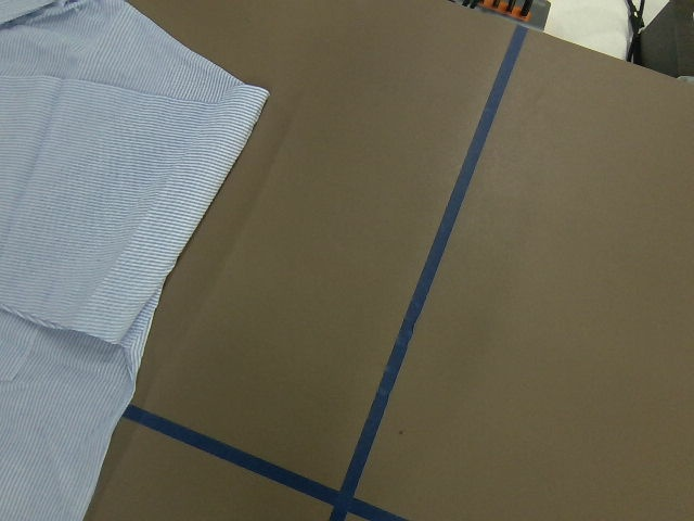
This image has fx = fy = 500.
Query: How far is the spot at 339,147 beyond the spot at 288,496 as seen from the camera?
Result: Roughly 2 in
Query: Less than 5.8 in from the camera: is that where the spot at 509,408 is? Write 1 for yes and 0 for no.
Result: 0
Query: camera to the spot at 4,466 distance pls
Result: Roughly 14 in
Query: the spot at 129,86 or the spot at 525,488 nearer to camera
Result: The spot at 525,488
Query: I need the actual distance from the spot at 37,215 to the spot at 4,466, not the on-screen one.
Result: Roughly 7 in
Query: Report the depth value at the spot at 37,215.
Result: Roughly 15 in
